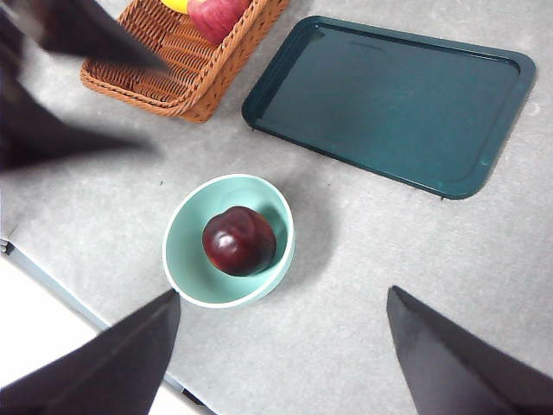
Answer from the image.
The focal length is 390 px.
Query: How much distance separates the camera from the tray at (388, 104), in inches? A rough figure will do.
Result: 16
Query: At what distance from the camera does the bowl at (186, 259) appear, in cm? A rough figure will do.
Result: 34
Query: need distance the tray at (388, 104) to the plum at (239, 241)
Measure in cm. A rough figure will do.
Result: 21
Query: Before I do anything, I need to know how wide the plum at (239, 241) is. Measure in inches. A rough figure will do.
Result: 2
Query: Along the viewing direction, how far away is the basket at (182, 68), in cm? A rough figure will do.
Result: 51
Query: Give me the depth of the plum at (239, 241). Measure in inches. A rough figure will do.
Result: 12
